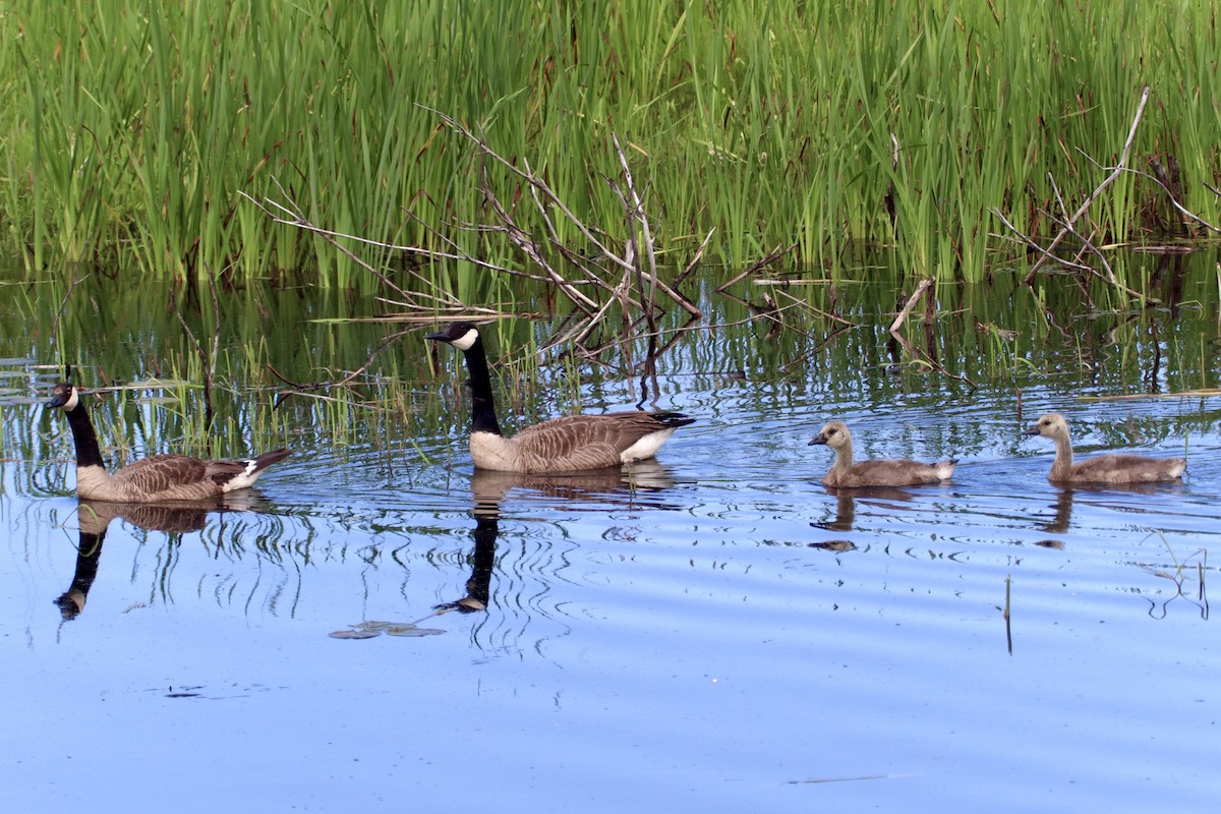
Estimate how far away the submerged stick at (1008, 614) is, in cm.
1285.2
